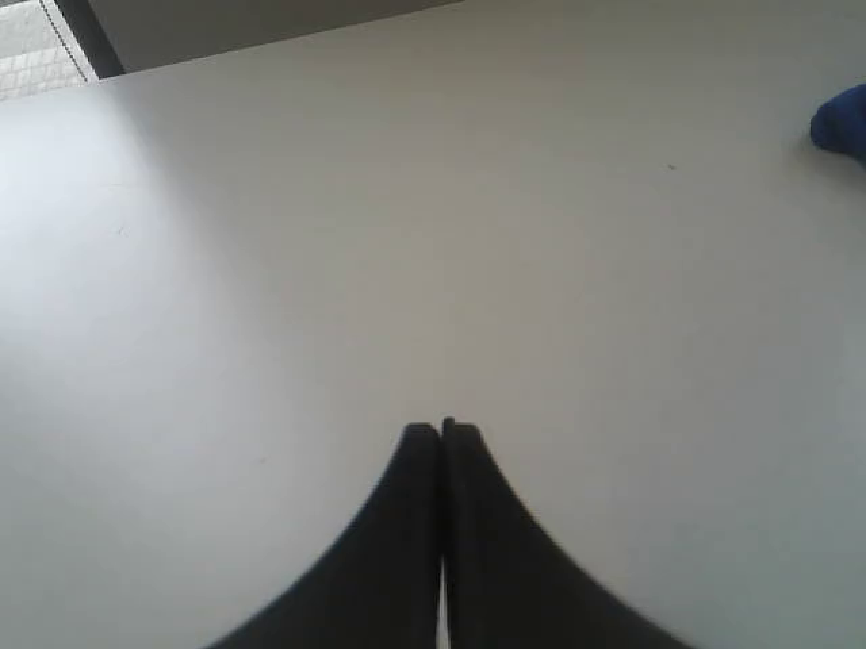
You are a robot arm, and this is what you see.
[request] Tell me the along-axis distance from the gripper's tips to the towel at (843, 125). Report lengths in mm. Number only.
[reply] 256
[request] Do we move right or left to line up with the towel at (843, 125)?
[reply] right
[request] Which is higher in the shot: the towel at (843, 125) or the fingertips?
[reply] the towel at (843, 125)
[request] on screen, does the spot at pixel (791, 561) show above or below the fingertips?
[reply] below
